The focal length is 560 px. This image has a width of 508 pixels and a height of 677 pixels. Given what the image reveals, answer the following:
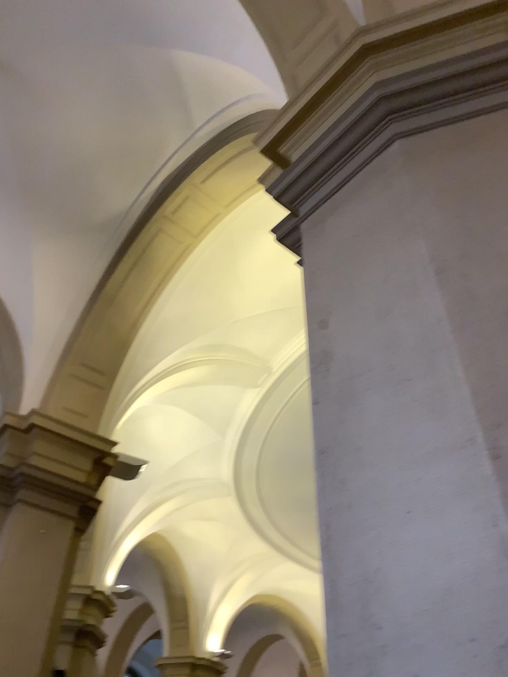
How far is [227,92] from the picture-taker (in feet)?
14.4

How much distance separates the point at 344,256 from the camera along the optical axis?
2.21 meters

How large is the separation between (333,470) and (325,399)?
0.27 metres

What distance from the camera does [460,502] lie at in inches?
52.0

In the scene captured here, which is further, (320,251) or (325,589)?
(320,251)

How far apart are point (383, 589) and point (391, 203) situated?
1.36m

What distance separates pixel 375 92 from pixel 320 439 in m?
1.56

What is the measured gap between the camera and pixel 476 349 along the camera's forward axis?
4.99 feet

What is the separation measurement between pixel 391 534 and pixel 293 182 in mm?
1800

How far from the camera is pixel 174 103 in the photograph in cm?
486

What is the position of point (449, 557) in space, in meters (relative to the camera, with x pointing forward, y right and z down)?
(1.28, 0.44, 0.50)

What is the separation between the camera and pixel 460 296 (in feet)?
5.44

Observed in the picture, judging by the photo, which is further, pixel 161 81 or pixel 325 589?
pixel 161 81

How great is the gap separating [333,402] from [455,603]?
0.75 meters

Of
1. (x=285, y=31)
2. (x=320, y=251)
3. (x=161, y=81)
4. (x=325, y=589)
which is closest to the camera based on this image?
(x=325, y=589)

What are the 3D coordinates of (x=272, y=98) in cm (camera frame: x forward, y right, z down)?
(391, 12, -166)

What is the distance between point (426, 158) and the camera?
85.0 inches

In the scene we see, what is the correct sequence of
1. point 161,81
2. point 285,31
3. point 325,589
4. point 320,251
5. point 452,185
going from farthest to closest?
point 161,81 → point 285,31 → point 320,251 → point 452,185 → point 325,589

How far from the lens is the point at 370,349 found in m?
1.83

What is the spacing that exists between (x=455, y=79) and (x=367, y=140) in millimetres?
411

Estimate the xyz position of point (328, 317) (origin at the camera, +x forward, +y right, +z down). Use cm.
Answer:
(210, 27, -7)

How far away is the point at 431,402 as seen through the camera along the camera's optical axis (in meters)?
1.53

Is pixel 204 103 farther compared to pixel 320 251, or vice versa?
pixel 204 103
